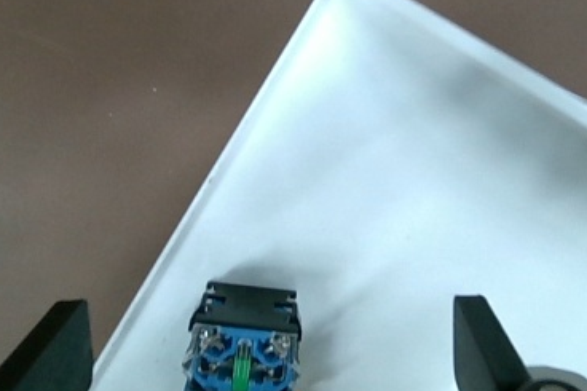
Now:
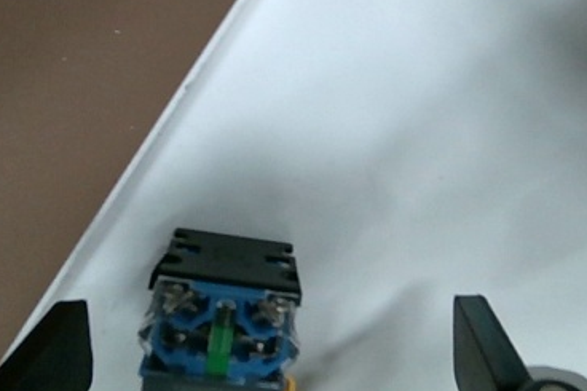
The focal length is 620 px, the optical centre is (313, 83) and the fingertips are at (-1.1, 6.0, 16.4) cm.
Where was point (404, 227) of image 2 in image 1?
[381, 276]
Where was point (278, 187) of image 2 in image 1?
[284, 248]
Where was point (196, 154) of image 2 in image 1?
[220, 226]
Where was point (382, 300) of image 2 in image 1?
[362, 335]
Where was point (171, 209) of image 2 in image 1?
[203, 267]
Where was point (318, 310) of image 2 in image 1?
[315, 342]
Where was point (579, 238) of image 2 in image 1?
[521, 280]
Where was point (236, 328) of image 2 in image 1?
[253, 359]
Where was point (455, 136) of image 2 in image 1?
[416, 207]
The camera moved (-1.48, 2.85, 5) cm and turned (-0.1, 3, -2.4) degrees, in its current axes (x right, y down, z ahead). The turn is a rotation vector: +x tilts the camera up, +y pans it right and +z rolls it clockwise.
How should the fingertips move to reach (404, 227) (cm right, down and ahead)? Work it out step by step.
Same point in image 1: (381, 276)
Lens distortion: small
Corrected for the turn = (381, 276) rotated by (0.1, -3, 2.4) degrees = (340, 276)
Shift in x = 340 - 404 = -64 px
Pixels from centre = 340 - 313 = 27 px
Depth = (focal length * move right - pixels from centre * move ahead) / shift = (620 * (-1.48) - 27 * 5) / (-64) = (-917.6 - 135) / (-64) = -1052.6 / (-64) = 16.4 cm
Right of the camera = (x - centre x) * depth / focal length = (404 - 313) * 16.4 / 620 = 2.4 cm
Down from the camera = (y - centre y) * depth / focal length = (227 - 83) * 16.4 / 620 = 3.8 cm
Offset = (right, down, depth) - fingertips = (2.4, 3.8, 16.4) - (-1.1, 6.0, 16.4) = (3.5, -2.2, 0.0) cm
If I closed now, would that point be between the fingertips? no
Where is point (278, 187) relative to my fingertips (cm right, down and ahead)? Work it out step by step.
Same point in image 1: (284, 248)
Lens distortion: small
Corrected for the turn = (284, 248) rotated by (0.1, -3, 2.4) degrees = (244, 245)
Shift in y = 245 - 187 = 58 px
Pixels from centre = 245 - 83 = 162 px
Depth = (focal length * move down - pixels from centre * move ahead) / shift = (620 * 2.85 - 162 * 5) / 58 = (1767 - 810) / 58 = 957 / 58 = 16.5 cm
Right of the camera = (x - centre x) * depth / focal length = (278 - 313) * 16.5 / 620 = -0.9 cm
Down from the camera = (y - centre y) * depth / focal length = (187 - 83) * 16.5 / 620 = 2.8 cm
Offset = (right, down, depth) - fingertips = (-0.9, 2.8, 16.5) - (-1.1, 6.0, 16.4) = (0.2, -3.2, 0.1) cm
If I closed now, would that point be between the fingertips? no
